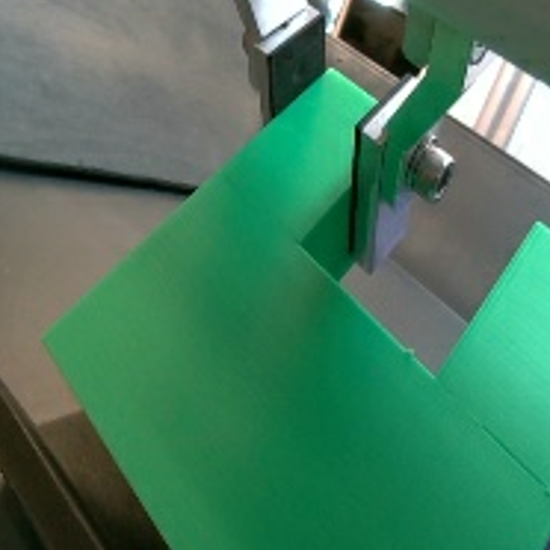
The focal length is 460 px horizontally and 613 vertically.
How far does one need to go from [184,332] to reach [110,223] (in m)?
0.182

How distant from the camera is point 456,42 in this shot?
98 millimetres

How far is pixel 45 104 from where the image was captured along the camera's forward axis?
0.275 meters

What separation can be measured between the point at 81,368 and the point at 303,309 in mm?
51

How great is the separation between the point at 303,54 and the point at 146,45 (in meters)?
0.258

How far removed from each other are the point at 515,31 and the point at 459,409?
0.183 ft

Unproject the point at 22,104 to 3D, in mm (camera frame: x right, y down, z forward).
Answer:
(-138, -70, 263)

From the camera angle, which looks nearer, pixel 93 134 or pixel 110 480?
pixel 110 480

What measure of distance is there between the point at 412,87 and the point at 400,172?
1.6 centimetres

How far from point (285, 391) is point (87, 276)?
0.149 m

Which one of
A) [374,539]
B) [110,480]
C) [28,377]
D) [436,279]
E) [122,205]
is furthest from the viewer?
[436,279]

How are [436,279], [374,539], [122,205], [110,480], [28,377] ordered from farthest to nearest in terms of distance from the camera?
[436,279] → [122,205] → [28,377] → [110,480] → [374,539]

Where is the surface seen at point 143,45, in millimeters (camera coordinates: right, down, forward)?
(-97, -128, 354)

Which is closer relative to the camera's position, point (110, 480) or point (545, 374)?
point (545, 374)

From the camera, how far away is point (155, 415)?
0.098 m

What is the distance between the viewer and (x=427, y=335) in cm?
40.5

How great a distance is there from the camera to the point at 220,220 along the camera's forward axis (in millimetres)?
120

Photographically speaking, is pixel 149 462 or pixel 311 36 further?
pixel 311 36

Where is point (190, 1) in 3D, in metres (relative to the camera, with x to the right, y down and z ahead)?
(-0.074, -0.181, 0.418)

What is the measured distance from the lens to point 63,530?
7.9 centimetres

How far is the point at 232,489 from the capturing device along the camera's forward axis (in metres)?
0.090

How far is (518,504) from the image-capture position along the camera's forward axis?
0.084 meters

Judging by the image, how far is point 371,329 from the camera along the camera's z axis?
0.339ft
